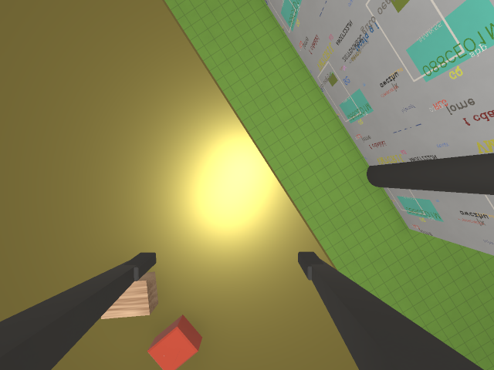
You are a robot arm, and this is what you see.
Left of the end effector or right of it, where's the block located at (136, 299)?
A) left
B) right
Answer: A
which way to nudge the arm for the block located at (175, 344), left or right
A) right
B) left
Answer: B
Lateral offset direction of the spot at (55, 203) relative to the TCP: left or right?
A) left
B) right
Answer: A
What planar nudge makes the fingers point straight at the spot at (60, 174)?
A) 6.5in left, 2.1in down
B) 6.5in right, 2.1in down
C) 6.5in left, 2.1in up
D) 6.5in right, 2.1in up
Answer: C
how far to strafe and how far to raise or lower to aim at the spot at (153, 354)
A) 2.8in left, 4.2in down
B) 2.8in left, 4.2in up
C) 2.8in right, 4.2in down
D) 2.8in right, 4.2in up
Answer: A
